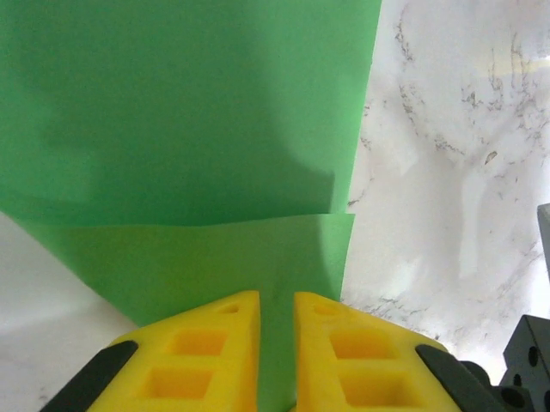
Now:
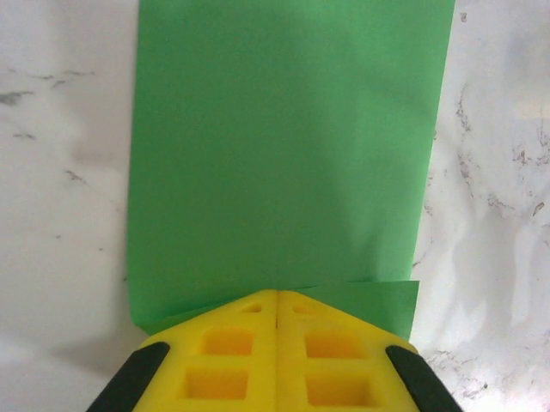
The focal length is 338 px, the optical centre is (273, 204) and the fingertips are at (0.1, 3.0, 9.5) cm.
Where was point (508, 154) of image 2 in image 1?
[456, 94]
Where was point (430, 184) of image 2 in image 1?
[367, 115]
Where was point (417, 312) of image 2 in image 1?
[354, 256]
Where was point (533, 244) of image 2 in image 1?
[483, 193]
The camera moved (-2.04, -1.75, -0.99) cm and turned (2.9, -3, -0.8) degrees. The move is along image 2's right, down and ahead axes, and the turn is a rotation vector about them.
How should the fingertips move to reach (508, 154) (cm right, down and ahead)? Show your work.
In image 1: (456, 94)
Lens distortion: small
Without the rotation = (456, 94) rotated by (-2.9, 3, 0.8) degrees = (478, 112)
Shift in y = 112 - 154 = -42 px
Pixels from centre = 112 - 204 = -92 px
Depth = (focal length * move down - pixels from centre * move ahead) / shift = (338 * (-1.75) - (-92) * (-0.99)) / (-42) = (-591.5 - 91.08) / (-42) = -682.58 / (-42) = 16.3 cm
Right of the camera ≈ 11.5 cm
Down from the camera ≈ -2.4 cm
Offset = (right, down, depth) - fingertips = (11.5, -2.4, 16.3) - (0.1, 3.0, 9.5) = (11.4, -5.4, 6.8) cm
Between the fingers? no
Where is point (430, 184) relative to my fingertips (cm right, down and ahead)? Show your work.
In image 1: (367, 115)
Lens distortion: small
Without the rotation = (367, 115) rotated by (-2.9, 3, 0.8) degrees = (386, 133)
Shift in y = 133 - 184 = -51 px
Pixels from centre = 133 - 204 = -71 px
Depth = (focal length * move down - pixels from centre * move ahead) / shift = (338 * (-1.75) - (-71) * (-0.99)) / (-51) = (-591.5 - 70.29) / (-51) = -661.79 / (-51) = 13.0 cm
Right of the camera = (x - centre x) * depth / focal length = (430 - 273) * 13.0 / 338 = 6.0 cm
Down from the camera = (y - centre y) * depth / focal length = (184 - 204) * 13.0 / 338 = -0.8 cm
Offset = (right, down, depth) - fingertips = (6.0, -0.8, 13.0) - (0.1, 3.0, 9.5) = (5.9, -3.8, 3.5) cm
Between the fingers? no
